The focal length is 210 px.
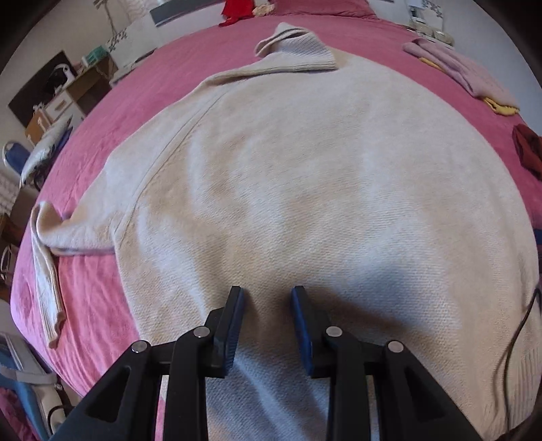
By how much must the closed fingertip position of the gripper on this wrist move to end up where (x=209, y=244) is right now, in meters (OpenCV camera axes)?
(-0.037, -0.028, 0.000)

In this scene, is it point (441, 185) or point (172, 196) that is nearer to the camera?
point (441, 185)

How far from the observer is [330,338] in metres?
0.07

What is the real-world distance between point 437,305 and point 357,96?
201 mm

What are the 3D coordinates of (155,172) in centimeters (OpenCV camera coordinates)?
(-11.0, -5.9, 17.8)

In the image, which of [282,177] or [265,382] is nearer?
[265,382]

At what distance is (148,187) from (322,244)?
0.16 metres

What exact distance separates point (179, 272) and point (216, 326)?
0.06 metres

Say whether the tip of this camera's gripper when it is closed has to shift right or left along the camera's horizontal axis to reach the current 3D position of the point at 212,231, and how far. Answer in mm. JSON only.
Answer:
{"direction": "left", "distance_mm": 36}

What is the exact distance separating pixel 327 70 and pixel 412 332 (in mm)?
294

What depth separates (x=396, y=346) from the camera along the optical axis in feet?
0.20

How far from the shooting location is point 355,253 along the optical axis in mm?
110

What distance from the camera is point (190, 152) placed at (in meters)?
0.18

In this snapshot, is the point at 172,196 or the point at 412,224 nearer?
the point at 412,224

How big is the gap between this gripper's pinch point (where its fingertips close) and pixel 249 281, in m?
0.02

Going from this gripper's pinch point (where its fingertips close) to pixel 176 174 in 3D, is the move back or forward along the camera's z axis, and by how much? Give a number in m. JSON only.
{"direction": "forward", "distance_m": 0.041}

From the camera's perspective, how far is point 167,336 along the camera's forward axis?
110 millimetres

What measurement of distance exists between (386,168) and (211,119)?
0.18 m

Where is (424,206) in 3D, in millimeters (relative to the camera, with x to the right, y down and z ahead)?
(103, -18, 109)

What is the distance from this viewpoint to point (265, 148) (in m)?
0.16

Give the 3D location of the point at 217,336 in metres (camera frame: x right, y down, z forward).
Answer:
(-0.020, 0.040, 0.074)

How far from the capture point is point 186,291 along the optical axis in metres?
0.12

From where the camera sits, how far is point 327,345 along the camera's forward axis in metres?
0.07

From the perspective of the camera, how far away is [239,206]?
0.14 metres

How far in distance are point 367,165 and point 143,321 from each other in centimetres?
19.3
